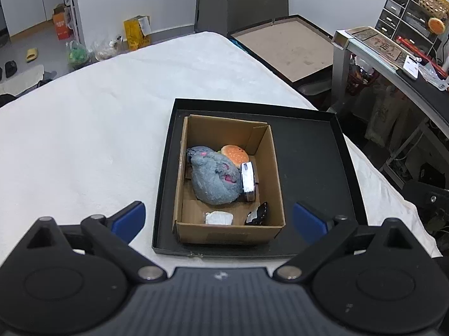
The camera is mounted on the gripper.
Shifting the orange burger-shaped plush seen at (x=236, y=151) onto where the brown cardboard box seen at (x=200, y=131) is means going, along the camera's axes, 63 mm left, 36 mm up and 14 mm back.
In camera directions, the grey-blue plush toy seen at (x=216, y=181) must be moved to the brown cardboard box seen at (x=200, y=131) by 29 mm left, 80 mm up and 56 mm forward.
